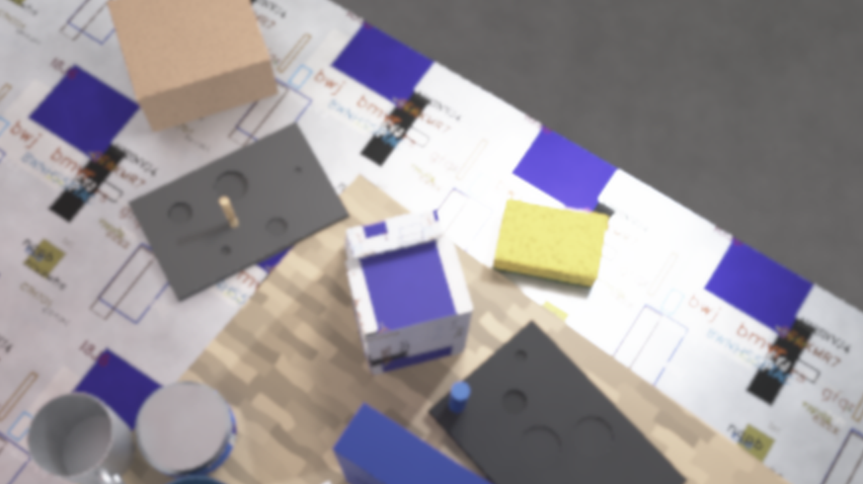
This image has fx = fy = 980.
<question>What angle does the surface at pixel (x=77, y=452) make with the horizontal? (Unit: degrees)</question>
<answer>0°</answer>
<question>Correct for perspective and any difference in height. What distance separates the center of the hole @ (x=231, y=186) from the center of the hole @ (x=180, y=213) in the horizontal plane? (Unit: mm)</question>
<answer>56 mm</answer>
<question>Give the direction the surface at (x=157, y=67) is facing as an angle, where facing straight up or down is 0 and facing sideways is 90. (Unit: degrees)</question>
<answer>0°</answer>
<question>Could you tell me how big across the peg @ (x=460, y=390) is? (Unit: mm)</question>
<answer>16 mm</answer>
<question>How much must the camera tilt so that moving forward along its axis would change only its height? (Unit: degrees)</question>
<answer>22°</answer>
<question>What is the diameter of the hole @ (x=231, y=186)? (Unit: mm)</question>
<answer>34 mm</answer>
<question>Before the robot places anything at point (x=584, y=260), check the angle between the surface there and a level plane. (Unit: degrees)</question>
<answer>0°</answer>
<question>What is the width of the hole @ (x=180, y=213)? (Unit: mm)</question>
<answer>24 mm</answer>
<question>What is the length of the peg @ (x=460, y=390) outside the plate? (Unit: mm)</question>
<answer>54 mm</answer>
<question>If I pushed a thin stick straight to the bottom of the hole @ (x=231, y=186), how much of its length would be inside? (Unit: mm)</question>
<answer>7 mm</answer>
